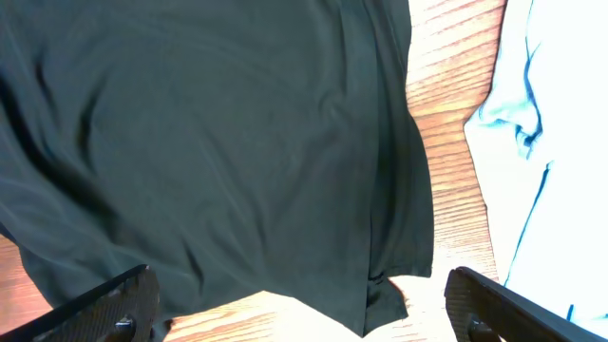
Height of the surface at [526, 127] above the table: 0.03 m.
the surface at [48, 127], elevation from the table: 0.00 m.
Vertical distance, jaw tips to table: 0.19 m.
